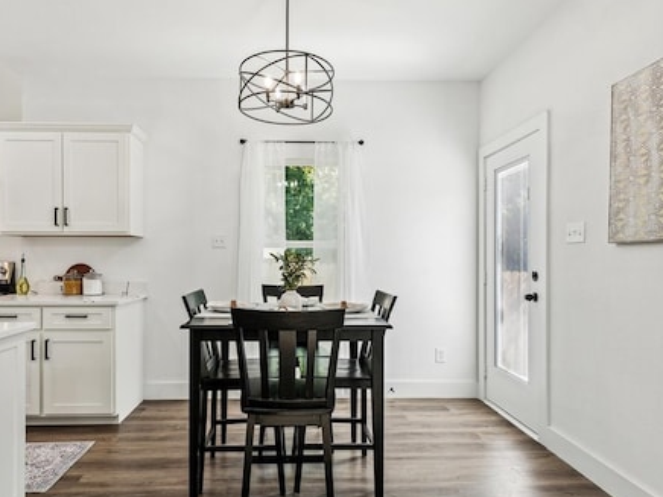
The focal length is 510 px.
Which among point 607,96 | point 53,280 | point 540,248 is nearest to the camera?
point 607,96

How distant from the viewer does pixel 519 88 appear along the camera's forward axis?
152 inches

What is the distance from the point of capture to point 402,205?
455cm

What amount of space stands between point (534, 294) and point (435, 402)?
1.41m

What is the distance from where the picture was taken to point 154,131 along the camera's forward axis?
436 centimetres

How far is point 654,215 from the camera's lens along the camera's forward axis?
239cm

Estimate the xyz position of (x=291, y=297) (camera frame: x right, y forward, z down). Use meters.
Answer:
(-0.21, 2.65, 0.25)

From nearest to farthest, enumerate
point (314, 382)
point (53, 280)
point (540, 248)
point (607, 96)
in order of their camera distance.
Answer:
point (314, 382) < point (607, 96) < point (540, 248) < point (53, 280)

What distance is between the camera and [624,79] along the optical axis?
2638 millimetres

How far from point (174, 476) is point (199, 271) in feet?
6.30

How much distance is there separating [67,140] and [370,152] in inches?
97.0

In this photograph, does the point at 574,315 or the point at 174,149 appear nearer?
the point at 574,315

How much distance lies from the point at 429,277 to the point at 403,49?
1886mm

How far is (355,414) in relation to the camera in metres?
3.22

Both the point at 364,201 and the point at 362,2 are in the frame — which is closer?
the point at 362,2

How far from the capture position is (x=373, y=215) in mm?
4530

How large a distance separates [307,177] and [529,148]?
176cm

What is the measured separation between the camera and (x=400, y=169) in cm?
456

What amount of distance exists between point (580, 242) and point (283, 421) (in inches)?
78.4

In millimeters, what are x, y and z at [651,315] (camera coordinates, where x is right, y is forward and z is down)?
(1464, 2448, 309)

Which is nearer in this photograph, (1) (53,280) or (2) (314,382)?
(2) (314,382)

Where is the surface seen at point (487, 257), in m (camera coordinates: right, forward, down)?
(1.30, 4.42, 0.08)

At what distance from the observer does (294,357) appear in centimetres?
217
